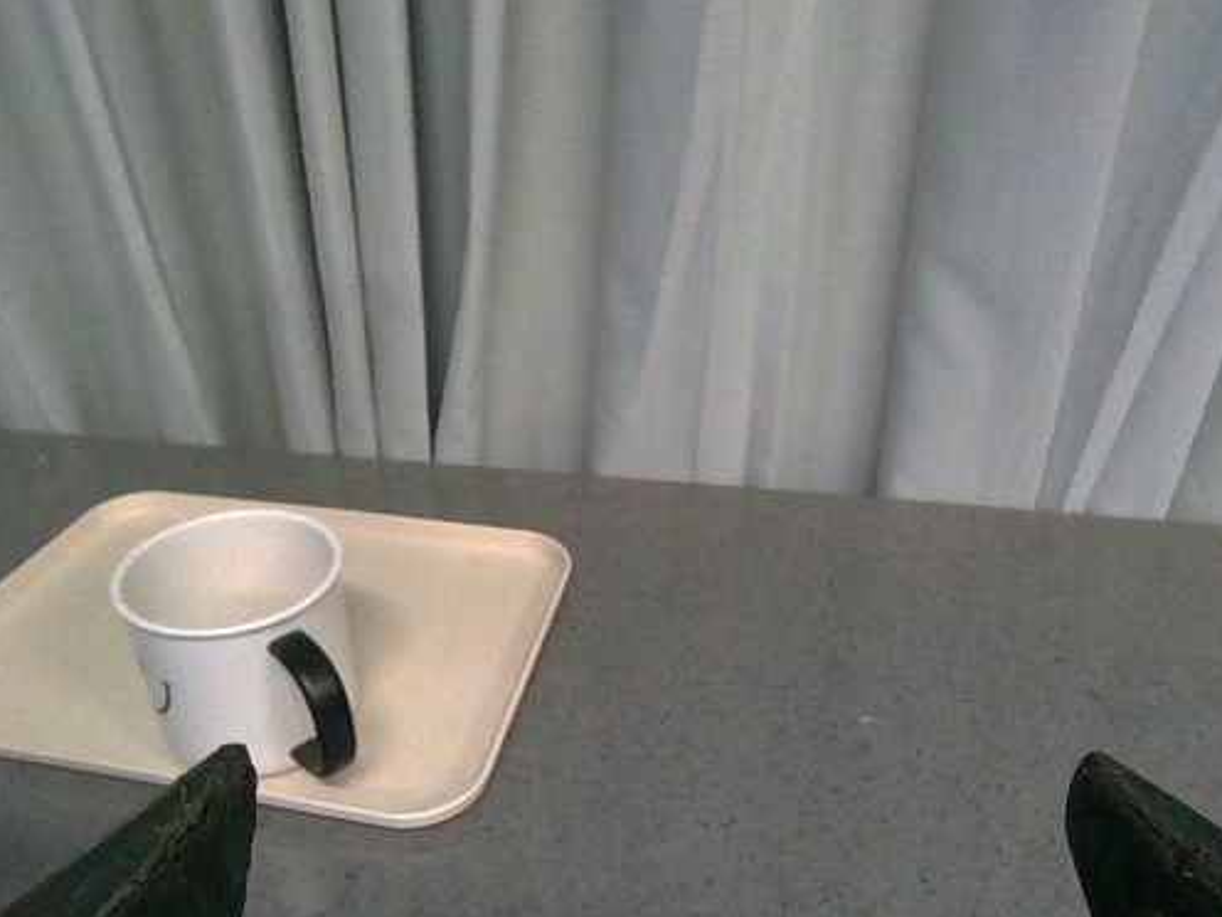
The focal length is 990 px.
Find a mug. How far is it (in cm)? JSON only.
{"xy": [227, 597], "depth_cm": 45.9}
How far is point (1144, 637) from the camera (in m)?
0.513
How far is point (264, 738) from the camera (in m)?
0.421
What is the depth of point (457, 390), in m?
0.653
